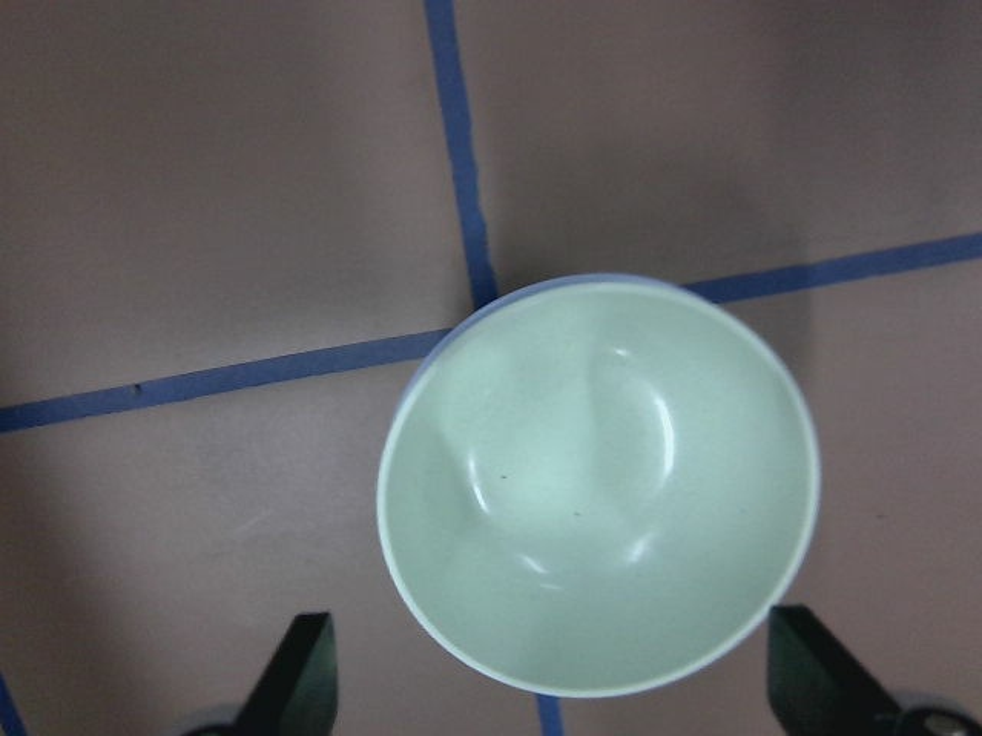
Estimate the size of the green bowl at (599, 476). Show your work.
True span ≈ 14.1 cm
Opposite edges: (378, 485), (818, 485)
Apparent span = 818 - 378 = 440 px
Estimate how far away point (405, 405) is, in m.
0.22
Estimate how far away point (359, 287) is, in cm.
27.7
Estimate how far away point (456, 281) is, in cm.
27.8
